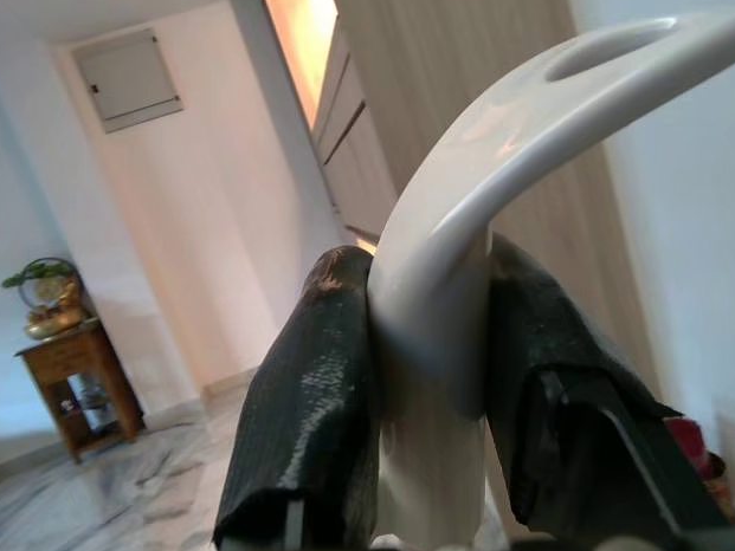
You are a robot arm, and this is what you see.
depth at the surface at (476, 404) (inches):
3
depth at the surface at (339, 50) (inches):
41
depth at the surface at (629, 218) (inches):
41
depth at the surface at (413, 439) (inches):
3
depth at the surface at (442, 402) (inches):
3
Euclidean the surface at (442, 402)–the surface at (478, 239) (inches):
1
